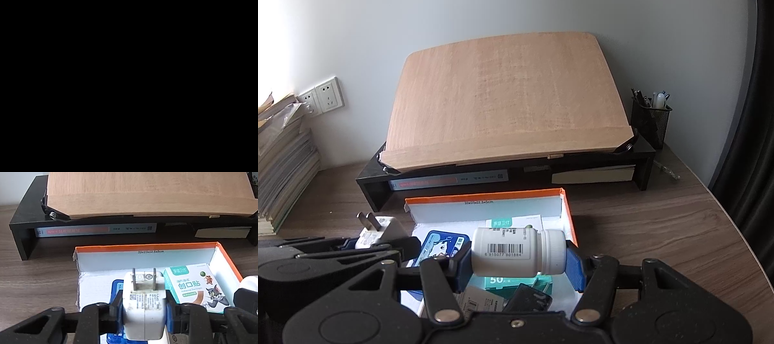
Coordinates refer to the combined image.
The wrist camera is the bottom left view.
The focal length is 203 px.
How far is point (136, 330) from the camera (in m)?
0.118
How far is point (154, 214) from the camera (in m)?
0.285
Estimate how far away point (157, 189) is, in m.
0.308
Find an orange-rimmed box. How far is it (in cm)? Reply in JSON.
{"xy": [145, 249], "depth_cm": 29.1}
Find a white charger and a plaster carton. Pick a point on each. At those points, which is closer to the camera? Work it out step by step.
White charger: at (144, 308), depth ≈ 11.3 cm
Plaster carton: at (195, 287), depth ≈ 25.8 cm
Depths: 11.3 < 25.8
Answer: white charger
